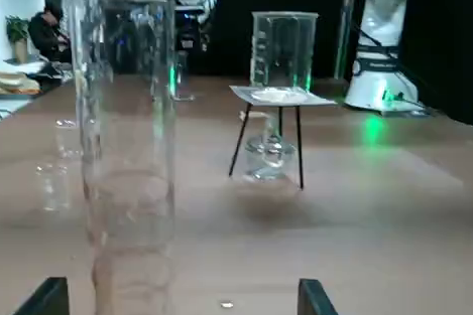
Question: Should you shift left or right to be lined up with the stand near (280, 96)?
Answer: right

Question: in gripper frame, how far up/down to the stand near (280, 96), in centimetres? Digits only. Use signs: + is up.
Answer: 9

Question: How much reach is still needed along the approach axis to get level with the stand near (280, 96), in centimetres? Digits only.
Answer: 42

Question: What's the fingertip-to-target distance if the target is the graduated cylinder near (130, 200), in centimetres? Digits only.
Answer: 5

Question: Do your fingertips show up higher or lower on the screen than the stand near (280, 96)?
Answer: lower

